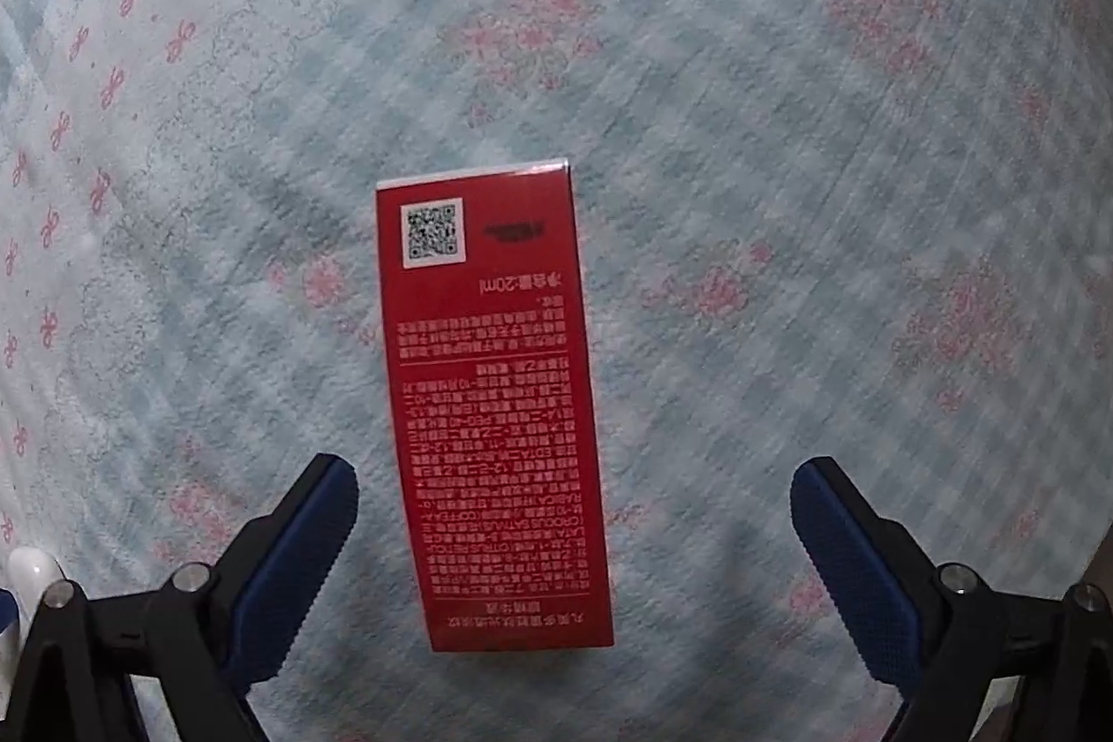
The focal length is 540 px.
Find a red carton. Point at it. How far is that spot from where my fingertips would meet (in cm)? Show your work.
Where the fingertips would meet: at (574, 462), depth ≈ 12.9 cm
Red carton: at (495, 405), depth ≈ 10.4 cm
Ahead = object depth − fingertip depth = 10.4 − 12.9 = -2.5 cm
Right of the fingertips ≈ -1.6 cm
Down from the fingertips ≈ -1.8 cm
Total distance = √(ahead² + right² + down²) = √((-2.5)² + (-1.6)² + (-1.8)²) = 3.5 cm
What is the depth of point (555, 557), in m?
0.102
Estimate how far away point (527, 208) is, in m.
0.103
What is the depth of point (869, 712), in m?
0.133
